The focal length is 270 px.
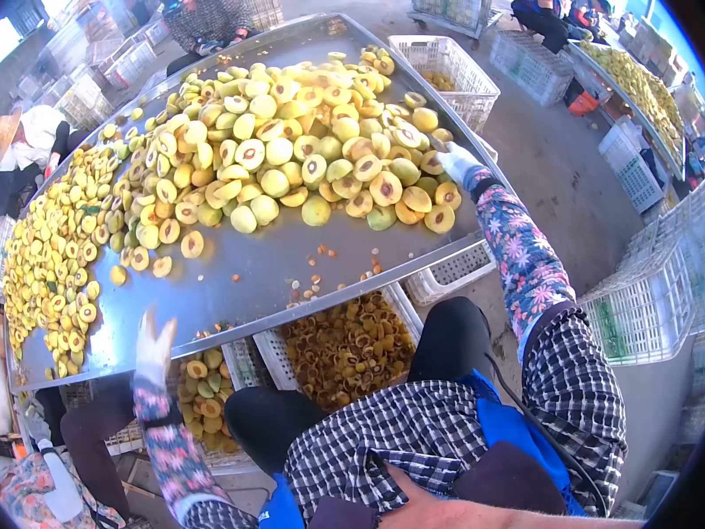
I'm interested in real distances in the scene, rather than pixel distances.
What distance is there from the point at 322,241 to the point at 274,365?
312mm

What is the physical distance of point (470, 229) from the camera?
0.598m

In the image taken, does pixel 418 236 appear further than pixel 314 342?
No

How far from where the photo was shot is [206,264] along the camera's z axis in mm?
523

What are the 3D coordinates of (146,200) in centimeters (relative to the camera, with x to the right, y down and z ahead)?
(-48.8, -14.9, 49.6)

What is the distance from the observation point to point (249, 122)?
18.12 inches

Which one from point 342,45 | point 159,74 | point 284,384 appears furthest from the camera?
point 159,74

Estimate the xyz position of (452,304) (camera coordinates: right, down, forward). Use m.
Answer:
(0.195, 0.078, 0.499)

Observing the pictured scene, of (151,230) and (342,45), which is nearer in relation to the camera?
(151,230)

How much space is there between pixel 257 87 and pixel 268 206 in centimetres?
27.2

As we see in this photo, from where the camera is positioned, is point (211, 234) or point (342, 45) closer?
point (211, 234)

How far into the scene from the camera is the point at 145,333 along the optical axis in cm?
33.5

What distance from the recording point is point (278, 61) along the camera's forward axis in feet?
2.336

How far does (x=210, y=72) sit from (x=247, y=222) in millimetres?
757

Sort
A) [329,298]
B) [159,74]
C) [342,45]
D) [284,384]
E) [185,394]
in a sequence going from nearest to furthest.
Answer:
[329,298]
[284,384]
[185,394]
[342,45]
[159,74]

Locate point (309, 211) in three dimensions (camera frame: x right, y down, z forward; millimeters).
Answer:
(-84, -103, 518)

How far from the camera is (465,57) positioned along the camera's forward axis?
0.834 metres

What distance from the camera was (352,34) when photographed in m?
0.724

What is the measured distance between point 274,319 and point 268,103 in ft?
1.392

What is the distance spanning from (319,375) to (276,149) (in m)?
0.550

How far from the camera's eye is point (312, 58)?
27.89 inches

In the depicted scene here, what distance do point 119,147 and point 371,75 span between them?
90.3 centimetres

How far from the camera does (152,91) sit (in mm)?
745
